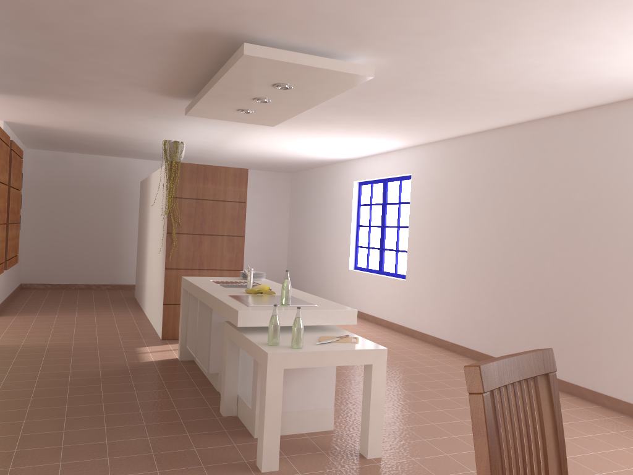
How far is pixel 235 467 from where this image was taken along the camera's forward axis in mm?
2988

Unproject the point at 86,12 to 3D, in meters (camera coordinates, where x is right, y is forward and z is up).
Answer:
(-1.32, 3.15, 1.29)

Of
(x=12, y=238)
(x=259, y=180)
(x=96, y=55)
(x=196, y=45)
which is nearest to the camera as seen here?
(x=196, y=45)

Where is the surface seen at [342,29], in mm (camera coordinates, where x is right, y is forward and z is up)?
(154, 3207, 1217)

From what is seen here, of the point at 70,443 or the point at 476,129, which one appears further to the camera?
the point at 476,129

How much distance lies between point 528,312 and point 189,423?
11.1 feet

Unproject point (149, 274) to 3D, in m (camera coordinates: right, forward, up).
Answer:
(-2.31, 7.57, -0.52)

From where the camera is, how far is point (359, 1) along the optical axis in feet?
9.22

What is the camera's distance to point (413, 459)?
323cm

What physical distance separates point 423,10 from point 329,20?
1.75 ft

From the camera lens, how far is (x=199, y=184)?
624 cm

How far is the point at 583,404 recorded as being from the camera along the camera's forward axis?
4507 mm

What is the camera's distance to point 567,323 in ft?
16.0

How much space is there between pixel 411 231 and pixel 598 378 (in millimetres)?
3182

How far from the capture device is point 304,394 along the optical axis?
355 centimetres

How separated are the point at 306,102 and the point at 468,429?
2770mm

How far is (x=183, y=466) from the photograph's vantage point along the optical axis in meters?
2.98

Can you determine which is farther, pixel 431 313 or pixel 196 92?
pixel 431 313

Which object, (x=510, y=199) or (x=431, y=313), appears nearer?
(x=510, y=199)

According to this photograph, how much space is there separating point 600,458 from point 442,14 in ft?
9.23

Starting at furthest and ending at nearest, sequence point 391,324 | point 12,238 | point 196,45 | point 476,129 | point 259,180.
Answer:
point 259,180, point 391,324, point 476,129, point 12,238, point 196,45

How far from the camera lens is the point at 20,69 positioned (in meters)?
4.47

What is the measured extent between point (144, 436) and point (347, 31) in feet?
8.97
